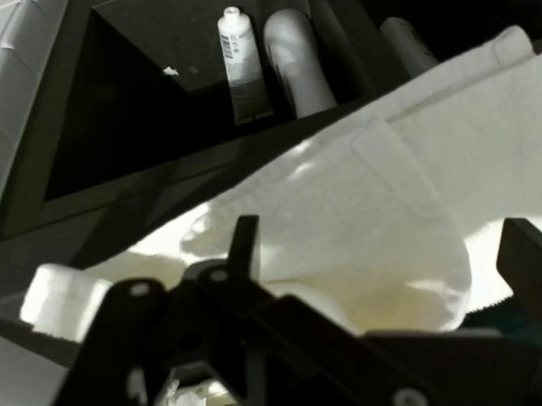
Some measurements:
[request] the white container @ (x=234, y=25) broader than 0.8 inches
True or false?
[reply] true
[request] Depth estimate for the white container @ (x=234, y=25), please. Report lengths in inches. Roughly is fine. Answer in a sentence.
[reply] The white container @ (x=234, y=25) is at a depth of 16 inches.
